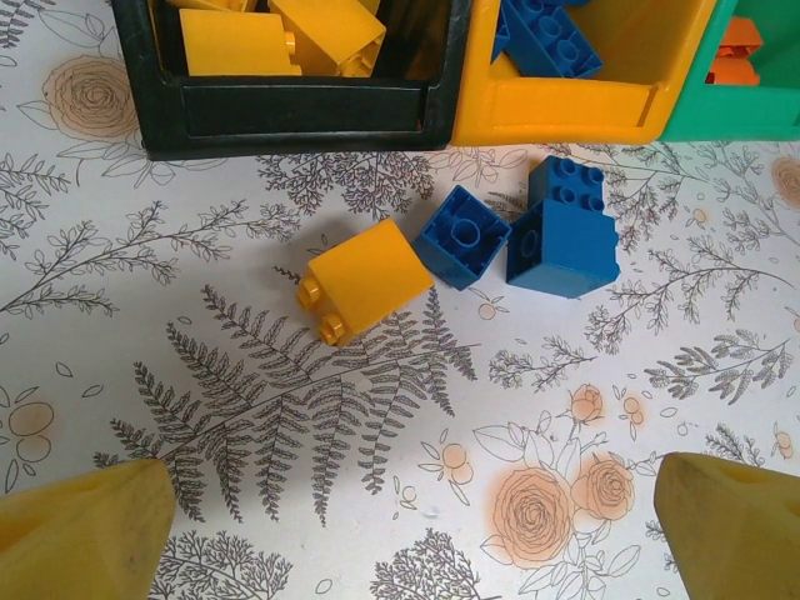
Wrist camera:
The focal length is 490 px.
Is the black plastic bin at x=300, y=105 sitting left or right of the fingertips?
left
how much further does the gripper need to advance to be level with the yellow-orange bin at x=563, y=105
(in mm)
around 169 millimeters
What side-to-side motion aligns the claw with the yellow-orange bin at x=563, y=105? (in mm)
right by 70 millimeters
